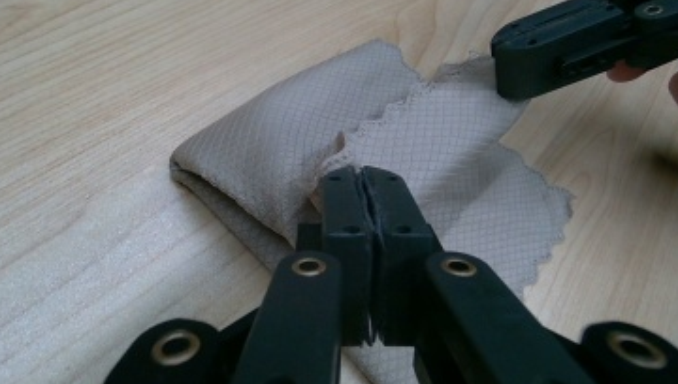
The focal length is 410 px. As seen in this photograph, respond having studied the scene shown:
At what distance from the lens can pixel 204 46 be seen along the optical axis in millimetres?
177

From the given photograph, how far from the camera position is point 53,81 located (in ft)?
0.480

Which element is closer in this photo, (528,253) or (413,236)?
(413,236)

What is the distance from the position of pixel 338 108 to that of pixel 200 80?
6.5cm

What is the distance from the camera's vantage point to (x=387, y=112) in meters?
0.126

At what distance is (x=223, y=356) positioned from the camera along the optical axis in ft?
0.194

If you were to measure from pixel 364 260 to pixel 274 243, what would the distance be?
0.053m

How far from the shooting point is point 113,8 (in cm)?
17.2

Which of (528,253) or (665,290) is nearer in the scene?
(528,253)

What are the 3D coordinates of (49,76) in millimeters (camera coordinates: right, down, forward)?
(-110, -44, 147)

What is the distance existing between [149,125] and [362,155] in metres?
0.088

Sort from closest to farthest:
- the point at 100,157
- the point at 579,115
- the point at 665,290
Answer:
the point at 100,157
the point at 665,290
the point at 579,115

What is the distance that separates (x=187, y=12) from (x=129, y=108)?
6.3cm

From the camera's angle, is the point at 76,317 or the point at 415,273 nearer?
the point at 415,273

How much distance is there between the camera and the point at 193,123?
156 millimetres

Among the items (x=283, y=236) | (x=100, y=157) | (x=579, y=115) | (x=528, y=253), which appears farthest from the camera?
(x=579, y=115)

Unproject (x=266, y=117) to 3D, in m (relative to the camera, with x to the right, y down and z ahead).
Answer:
(-0.023, -0.023, 0.126)

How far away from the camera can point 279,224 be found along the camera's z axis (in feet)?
0.356

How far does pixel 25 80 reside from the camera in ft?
0.470

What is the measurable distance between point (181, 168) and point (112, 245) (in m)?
0.034

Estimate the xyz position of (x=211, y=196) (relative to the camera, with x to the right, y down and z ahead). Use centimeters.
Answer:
(-4.4, 0.2, 13.9)

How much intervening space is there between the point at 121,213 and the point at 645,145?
273mm

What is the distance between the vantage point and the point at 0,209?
12.0 centimetres
